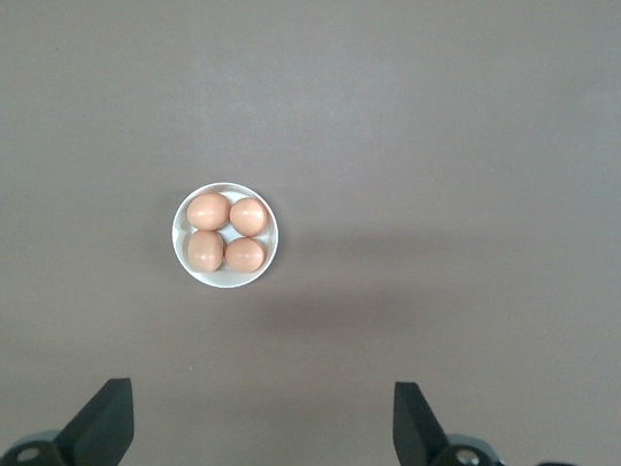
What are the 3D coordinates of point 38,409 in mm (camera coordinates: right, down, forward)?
(-359, 233, 574)

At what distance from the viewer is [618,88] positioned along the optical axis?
0.53 metres

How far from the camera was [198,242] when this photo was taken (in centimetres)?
50.0

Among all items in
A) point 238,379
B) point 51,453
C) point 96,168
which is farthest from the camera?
point 238,379

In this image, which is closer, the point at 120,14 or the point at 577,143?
the point at 120,14

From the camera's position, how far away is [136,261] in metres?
0.55

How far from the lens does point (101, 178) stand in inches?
20.87

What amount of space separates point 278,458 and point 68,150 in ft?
1.56

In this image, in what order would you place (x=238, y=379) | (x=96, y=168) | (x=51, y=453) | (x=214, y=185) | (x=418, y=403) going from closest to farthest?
(x=51, y=453) < (x=418, y=403) < (x=214, y=185) < (x=96, y=168) < (x=238, y=379)

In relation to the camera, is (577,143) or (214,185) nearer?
(214,185)

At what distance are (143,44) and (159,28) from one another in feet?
0.09

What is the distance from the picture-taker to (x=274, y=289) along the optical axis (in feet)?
1.82

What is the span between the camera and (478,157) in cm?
53.5

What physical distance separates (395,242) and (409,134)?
0.429ft

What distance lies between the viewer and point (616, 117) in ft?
1.74

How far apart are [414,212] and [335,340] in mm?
188

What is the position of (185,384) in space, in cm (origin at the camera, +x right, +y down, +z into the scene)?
(-16.2, 19.7, 57.3)

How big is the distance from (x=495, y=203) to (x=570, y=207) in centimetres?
9.3

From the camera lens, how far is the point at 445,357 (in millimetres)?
573

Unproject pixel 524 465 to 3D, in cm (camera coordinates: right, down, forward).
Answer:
(28.5, 30.9, 59.7)

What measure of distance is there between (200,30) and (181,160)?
152 mm

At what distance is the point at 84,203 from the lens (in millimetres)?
534

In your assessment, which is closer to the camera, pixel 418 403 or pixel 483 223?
pixel 418 403
